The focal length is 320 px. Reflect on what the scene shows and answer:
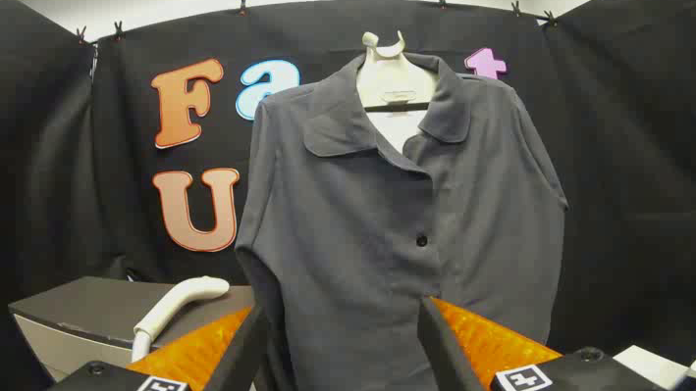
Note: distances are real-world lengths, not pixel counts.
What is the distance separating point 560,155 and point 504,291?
995 millimetres

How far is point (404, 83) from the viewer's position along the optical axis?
438mm

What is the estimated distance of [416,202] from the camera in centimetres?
40.9

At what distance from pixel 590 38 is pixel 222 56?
4.957 feet

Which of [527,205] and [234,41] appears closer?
[527,205]

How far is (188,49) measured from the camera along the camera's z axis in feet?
3.310

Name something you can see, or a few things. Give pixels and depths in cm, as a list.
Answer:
- grey cabinet (94, 309): 43.3 cm
- white curved steamer handle (180, 299): 48.3 cm
- white mannequin torso (392, 76): 44.3 cm
- dark grey button shirt (379, 234): 40.7 cm

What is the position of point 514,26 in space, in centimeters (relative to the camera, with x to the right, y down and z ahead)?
(74.4, -83.2, 108.4)

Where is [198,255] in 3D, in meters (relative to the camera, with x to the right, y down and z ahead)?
(-0.541, 0.258, 1.068)

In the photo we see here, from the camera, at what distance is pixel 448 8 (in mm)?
1072

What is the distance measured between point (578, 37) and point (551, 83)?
0.988 ft

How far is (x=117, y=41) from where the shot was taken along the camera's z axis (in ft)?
3.105

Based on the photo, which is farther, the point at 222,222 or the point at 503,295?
the point at 222,222

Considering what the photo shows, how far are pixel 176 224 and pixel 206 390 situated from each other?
1.135 m

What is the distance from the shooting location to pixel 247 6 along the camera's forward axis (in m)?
1.051

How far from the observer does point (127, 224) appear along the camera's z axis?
1.031 metres

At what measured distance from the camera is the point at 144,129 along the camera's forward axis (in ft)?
3.297
